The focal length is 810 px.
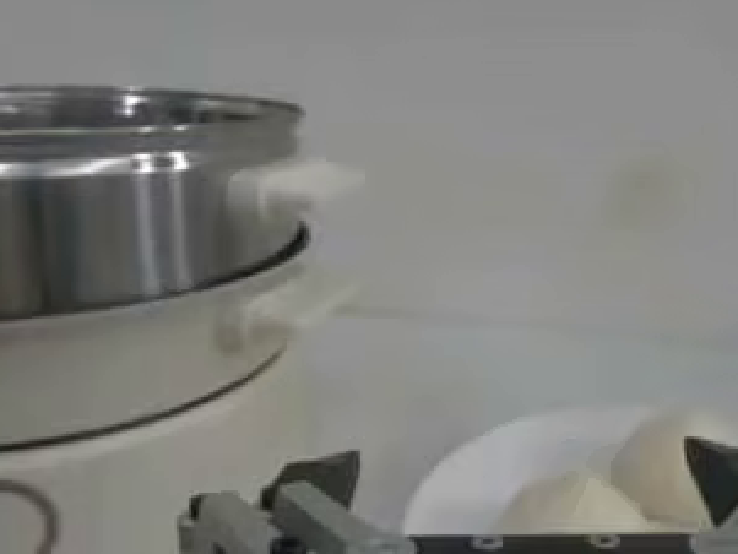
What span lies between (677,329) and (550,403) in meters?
0.178

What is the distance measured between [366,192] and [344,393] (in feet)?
0.670

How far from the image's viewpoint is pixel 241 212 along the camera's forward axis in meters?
0.386

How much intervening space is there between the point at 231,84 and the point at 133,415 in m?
0.453

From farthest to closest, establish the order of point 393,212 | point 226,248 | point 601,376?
point 393,212
point 601,376
point 226,248

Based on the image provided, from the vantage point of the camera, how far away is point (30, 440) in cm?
36.5

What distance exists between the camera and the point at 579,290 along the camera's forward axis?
0.735 metres

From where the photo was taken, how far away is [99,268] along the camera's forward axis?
351mm

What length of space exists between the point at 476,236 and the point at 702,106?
0.232 meters

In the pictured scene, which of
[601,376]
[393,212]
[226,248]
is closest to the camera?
[226,248]

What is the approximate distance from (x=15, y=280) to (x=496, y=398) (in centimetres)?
39.5

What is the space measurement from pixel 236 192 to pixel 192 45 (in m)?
0.433

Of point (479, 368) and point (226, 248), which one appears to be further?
point (479, 368)

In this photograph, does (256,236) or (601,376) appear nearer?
(256,236)

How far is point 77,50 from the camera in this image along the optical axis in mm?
795

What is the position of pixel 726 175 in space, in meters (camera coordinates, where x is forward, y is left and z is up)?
(0.683, -0.319, 0.091)

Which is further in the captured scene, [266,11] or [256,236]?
[266,11]

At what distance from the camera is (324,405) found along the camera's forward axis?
2.025ft

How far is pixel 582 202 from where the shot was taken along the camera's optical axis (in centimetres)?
71.6

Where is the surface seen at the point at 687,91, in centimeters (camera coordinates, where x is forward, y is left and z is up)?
(67.4, -27.9, 16.2)

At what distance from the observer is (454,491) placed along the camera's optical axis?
18.69 inches

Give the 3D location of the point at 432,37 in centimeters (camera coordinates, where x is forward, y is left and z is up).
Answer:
(71.4, -5.8, 21.1)

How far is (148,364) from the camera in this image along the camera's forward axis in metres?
0.377
